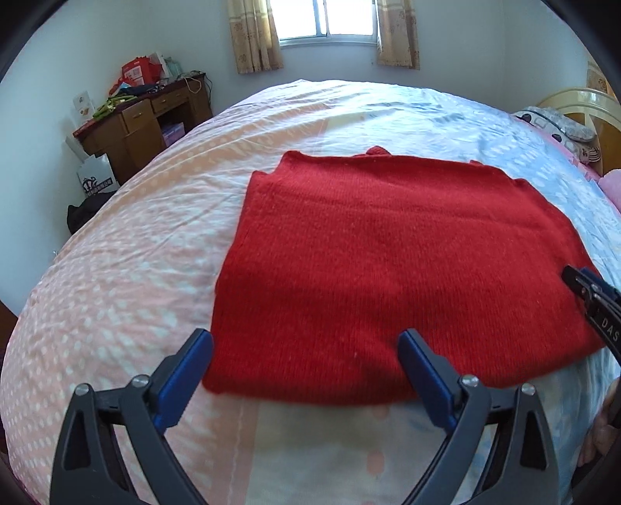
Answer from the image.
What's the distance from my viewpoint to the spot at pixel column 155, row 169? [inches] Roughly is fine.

12 inches.

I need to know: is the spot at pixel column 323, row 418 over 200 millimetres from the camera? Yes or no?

No.

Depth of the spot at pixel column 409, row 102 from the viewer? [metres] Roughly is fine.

0.54 metres.

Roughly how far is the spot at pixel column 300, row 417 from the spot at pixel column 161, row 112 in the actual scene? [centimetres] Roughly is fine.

192 centimetres.

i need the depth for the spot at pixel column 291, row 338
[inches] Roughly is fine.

5 inches.

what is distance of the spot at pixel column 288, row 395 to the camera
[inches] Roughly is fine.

4 inches.

